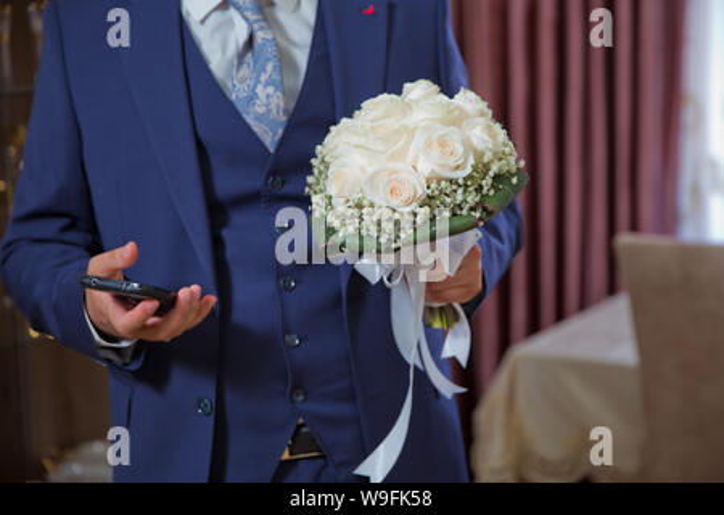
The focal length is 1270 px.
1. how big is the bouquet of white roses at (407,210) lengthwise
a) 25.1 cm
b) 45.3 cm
b) 45.3 cm
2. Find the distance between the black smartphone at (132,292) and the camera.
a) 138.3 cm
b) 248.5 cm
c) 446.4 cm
a) 138.3 cm
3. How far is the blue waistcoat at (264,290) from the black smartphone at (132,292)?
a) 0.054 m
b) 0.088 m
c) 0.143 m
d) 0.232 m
d) 0.232 m
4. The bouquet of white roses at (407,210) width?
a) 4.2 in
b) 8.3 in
b) 8.3 in
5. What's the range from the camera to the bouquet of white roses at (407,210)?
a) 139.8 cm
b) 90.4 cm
a) 139.8 cm
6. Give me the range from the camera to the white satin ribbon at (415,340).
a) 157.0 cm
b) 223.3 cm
a) 157.0 cm
